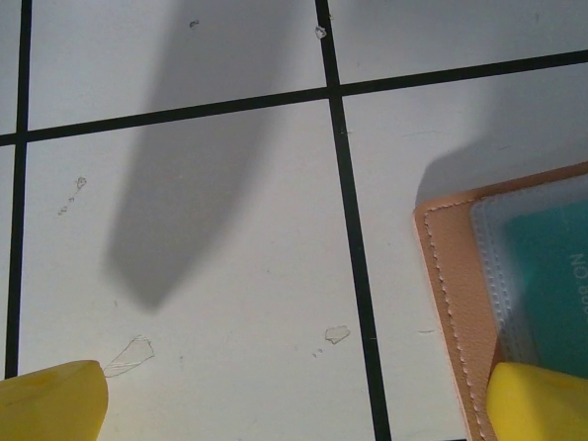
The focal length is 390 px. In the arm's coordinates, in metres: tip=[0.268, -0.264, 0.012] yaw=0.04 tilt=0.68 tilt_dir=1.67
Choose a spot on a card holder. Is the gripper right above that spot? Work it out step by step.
Card holder: pixel (446, 220)
Going straight down, the gripper lands at: (298, 377)
Gap right in the picture: about 0.040 m
Gap up in the picture: about 0.040 m
Picture right, in the arm's axes = (cos(yaw), sin(yaw)) = (cos(0.04), sin(0.04)) = (0.999, 0.040)
Picture up, in the arm's axes = (-sin(yaw), cos(yaw)) = (-0.040, 0.999)
Move = gap right * picture right + gap up * picture up = 0.040 * (0.999, 0.040) + 0.040 * (-0.040, 0.999) = (0.038, 0.042) m
New position = tip + move = (0.268, -0.264) + (0.038, 0.042) = (0.306, -0.222) m
Distance to move = sqrt(0.038^2 + 0.042^2) = 0.057 m
Lined up (within 0.02 m)? 0.057 >= 0.02, so no
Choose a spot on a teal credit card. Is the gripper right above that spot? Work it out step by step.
Teal credit card: pixel (557, 246)
Going straight down, the gripper lands at: (298, 377)
Gap right in the picture: about 0.064 m
Gap up in the picture: about 0.031 m
Picture right, in the arm's axes = (cos(yaw), sin(yaw)) = (cos(0.04), sin(0.04)) = (0.999, 0.040)
Picture up, in the arm's axes = (-sin(yaw), cos(yaw)) = (-0.040, 0.999)
Move = gap right * picture right + gap up * picture up = 0.064 * (0.999, 0.040) + 0.031 * (-0.040, 0.999) = (0.063, 0.034) m
New position = tip + move = (0.268, -0.264) + (0.063, 0.034) = (0.331, -0.230) m
Distance to move = sqrt(0.063^2 + 0.034^2) = 0.072 m
Lined up (within 0.02 m)? 0.072 >= 0.02, so no
